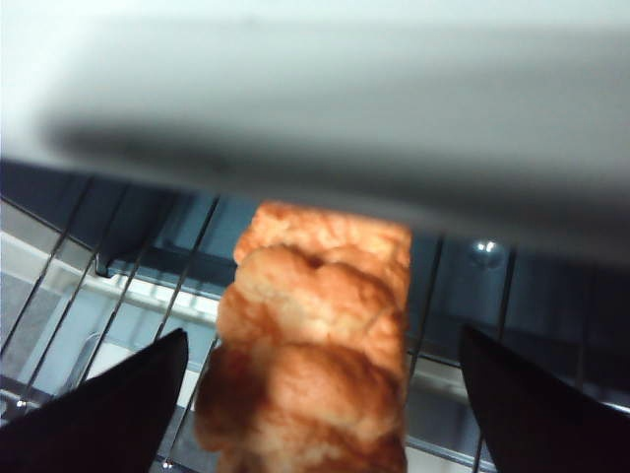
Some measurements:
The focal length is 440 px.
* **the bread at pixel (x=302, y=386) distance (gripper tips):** 1 in
